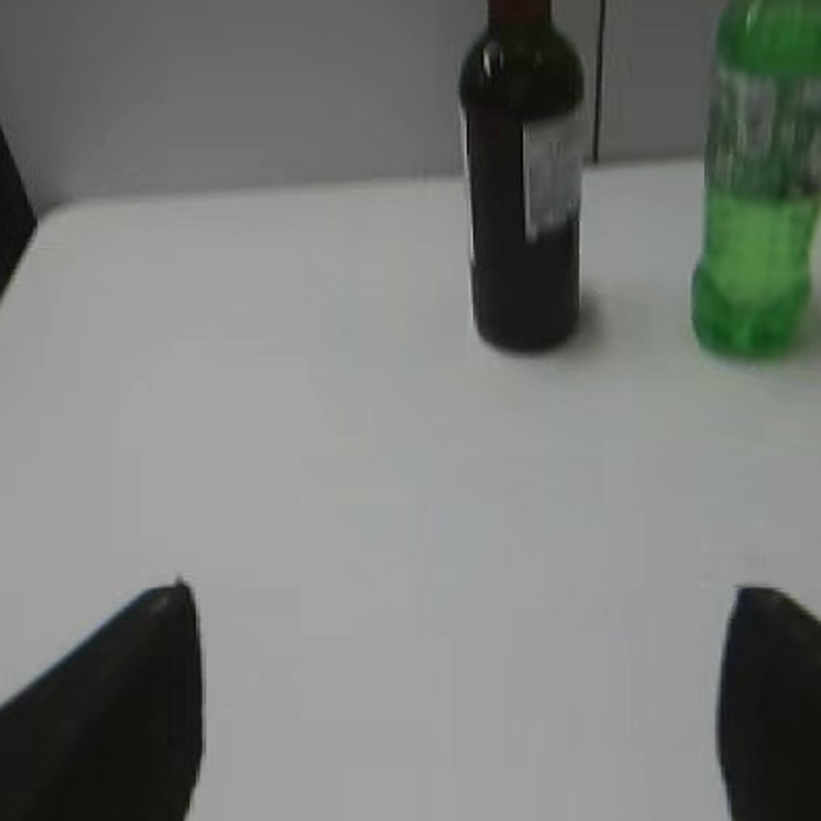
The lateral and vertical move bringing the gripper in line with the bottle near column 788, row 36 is 15 centimeters to the right and 6 centimeters up.
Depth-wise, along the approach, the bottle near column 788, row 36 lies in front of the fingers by 38 centimeters.
